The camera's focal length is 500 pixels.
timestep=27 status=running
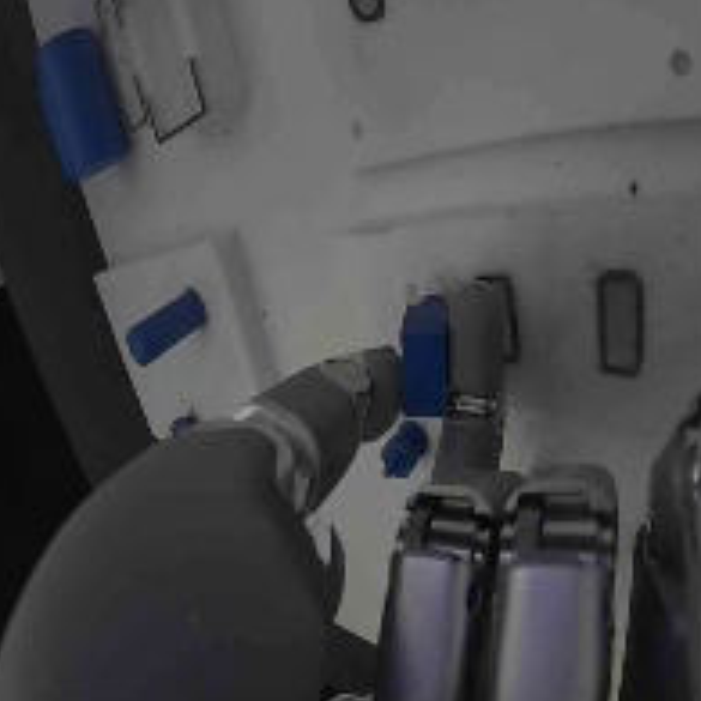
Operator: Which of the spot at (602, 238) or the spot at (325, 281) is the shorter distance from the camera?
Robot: It's the spot at (602, 238).
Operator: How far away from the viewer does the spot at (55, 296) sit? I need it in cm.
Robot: That's 43.3 cm.
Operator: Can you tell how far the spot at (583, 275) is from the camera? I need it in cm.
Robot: I'd estimate 11.9 cm.
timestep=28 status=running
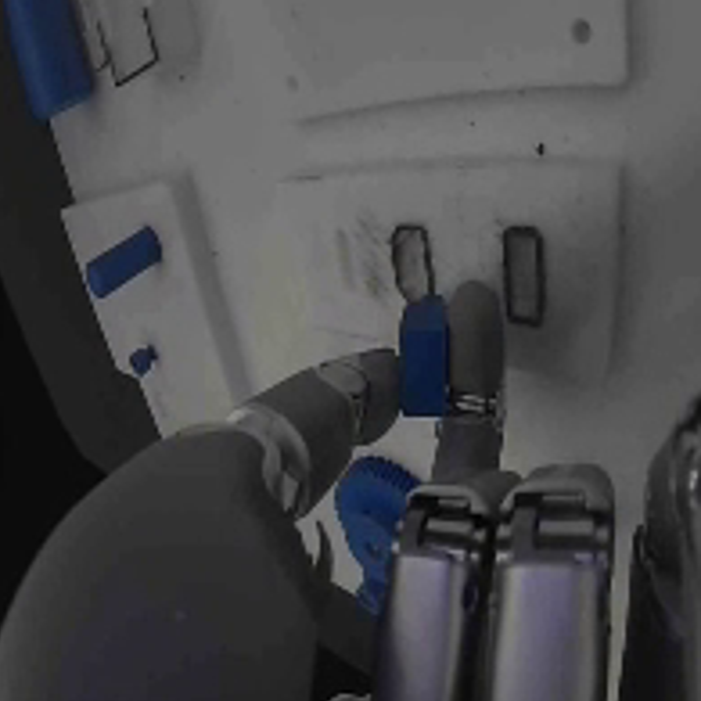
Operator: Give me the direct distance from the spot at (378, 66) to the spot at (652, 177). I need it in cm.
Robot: They're about 7.7 cm apart.
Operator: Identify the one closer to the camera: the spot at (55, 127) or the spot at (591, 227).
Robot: Going with the spot at (591, 227).
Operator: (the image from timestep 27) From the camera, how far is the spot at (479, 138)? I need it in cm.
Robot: I'd estimate 12.4 cm.
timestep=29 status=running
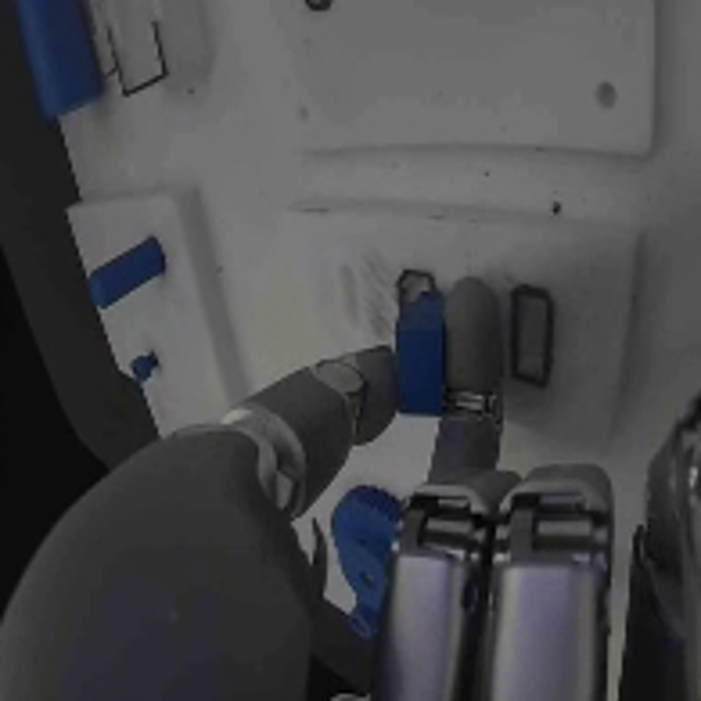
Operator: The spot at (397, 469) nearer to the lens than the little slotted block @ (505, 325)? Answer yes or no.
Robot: no
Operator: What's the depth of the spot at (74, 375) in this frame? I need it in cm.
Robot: I'd estimate 53.4 cm.
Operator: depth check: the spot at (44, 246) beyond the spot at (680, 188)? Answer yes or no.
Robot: yes
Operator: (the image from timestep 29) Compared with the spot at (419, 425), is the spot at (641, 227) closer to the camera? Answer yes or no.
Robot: yes
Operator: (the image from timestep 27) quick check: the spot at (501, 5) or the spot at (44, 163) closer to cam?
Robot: Going with the spot at (501, 5).
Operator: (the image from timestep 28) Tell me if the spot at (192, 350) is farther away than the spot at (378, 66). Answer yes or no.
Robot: yes
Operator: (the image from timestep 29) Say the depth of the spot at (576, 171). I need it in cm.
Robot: Maybe 11.1 cm.
